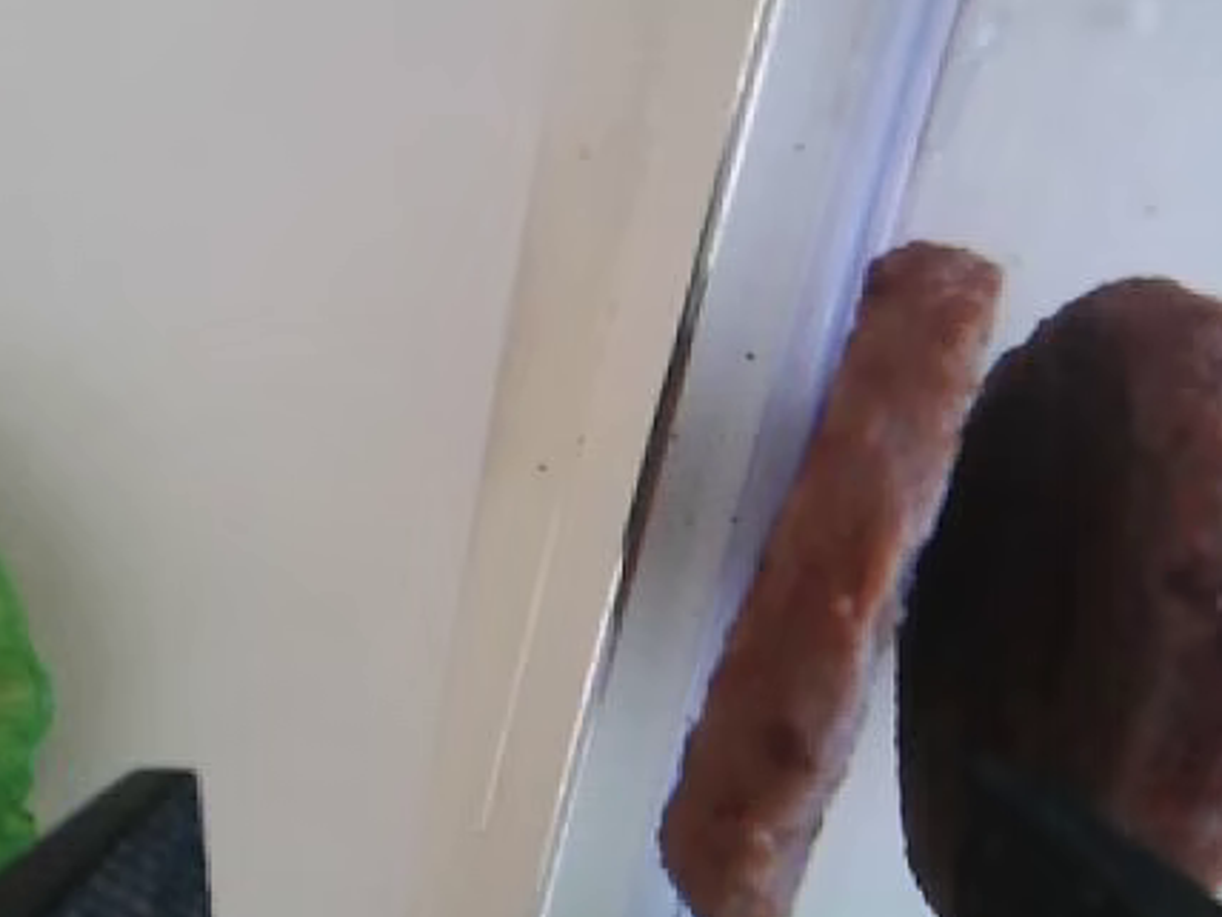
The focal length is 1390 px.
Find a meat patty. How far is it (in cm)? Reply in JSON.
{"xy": [769, 744], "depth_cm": 13.8}
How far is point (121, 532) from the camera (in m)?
0.226
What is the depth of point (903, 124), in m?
0.214
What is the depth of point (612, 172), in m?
0.213
